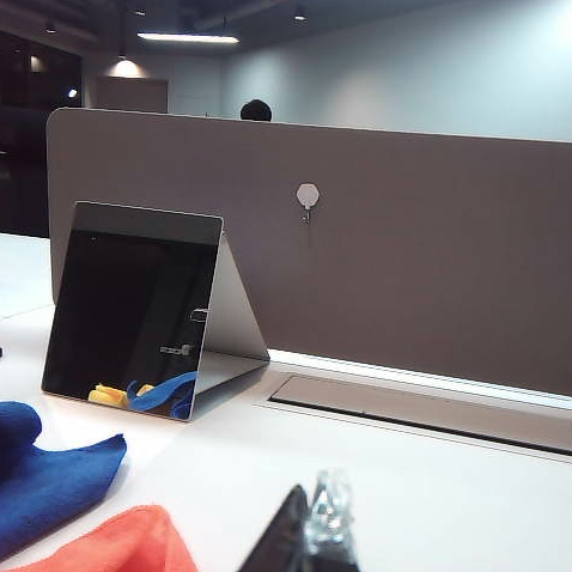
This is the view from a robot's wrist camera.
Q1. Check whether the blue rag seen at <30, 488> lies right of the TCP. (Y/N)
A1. N

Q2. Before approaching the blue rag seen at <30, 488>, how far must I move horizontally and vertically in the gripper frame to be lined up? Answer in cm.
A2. Move 26 cm to the left and 29 cm down.

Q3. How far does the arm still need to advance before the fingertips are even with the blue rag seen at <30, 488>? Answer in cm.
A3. Something like 22 cm.

